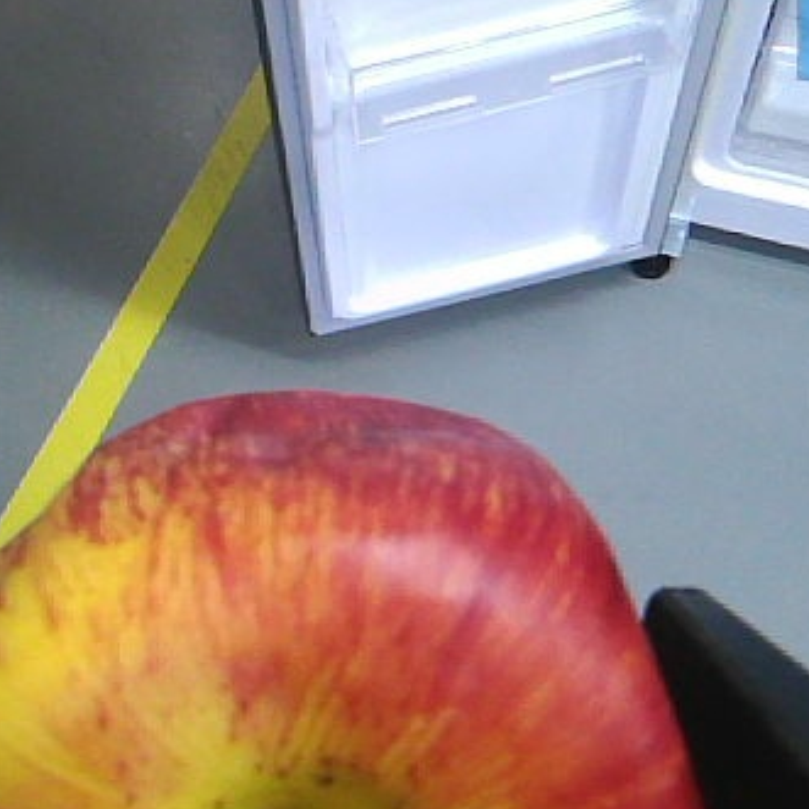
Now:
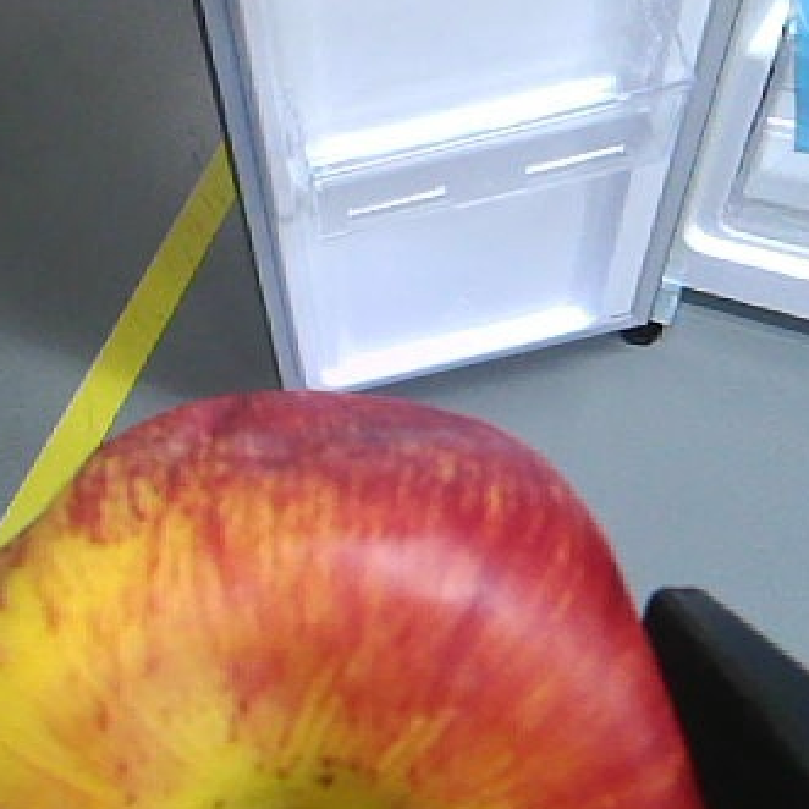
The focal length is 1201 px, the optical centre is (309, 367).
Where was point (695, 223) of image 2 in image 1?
[702, 156]
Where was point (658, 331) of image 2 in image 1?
[668, 264]
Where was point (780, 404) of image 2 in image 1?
[786, 330]
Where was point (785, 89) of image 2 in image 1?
[789, 17]
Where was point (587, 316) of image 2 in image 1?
[602, 245]
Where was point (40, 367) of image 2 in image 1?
[69, 314]
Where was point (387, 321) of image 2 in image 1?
[411, 247]
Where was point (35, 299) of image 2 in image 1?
[64, 246]
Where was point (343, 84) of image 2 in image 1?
out of view
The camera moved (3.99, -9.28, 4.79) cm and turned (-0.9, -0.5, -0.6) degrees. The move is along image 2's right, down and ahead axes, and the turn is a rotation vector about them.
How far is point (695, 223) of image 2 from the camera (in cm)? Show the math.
In image 1: (702, 156)
Lens distortion: small
Without the rotation = (702, 156) rotated by (0.9, 0.5, 0.6) degrees = (717, 140)
Disparity in y = 140 − 223 = -83 px
Pixels from centre = 140 − 367 = -227 px
Depth = (focal length × move down − pixels from centre × move ahead) ÷ disparity = (1201 × (-9.28) − (-227) × 4.79) ÷ (-83) = (-11145.28 − (-1087.33)) ÷ (-83) = -10057.95 ÷ (-83) = 121.2 cm
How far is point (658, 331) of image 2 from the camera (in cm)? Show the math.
In image 1: (668, 264)
Lens distortion: small
Without the rotation = (668, 264) rotated by (0.9, 0.5, 0.6) degrees = (681, 249)
Disparity in y = 249 − 331 = -82 px
Pixels from centre = 249 − 367 = -118 px
Depth = (focal length × move down − pixels from centre × move ahead) ÷ disparity = (1201 × (-9.28) − (-118) × 4.79) ÷ (-82) = (-11145.28 − (-565.22)) ÷ (-82) = -10580.06 ÷ (-82) = 129.0 cm
